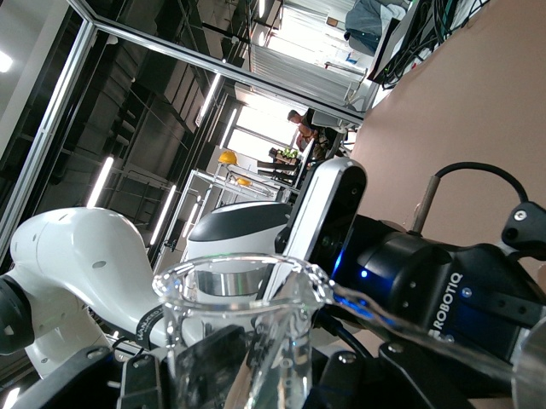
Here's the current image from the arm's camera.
Q: Answer this for the image: pixel x=7, y=223 closer to the camera than the pouring lip near x=243, y=294? (yes/no)
A: No
Q: Answer this for the image: pixel x=30, y=308 closer to the camera than pixel x=268, y=357? (yes/no)
A: No
Q: Answer this for the image: pixel x=424, y=167 closer to the camera than pixel x=440, y=204? (yes/no)
A: No
Q: Answer this for the image: pixel x=1, y=287 closer to the camera than pixel x=212, y=270? (yes/no)
A: No
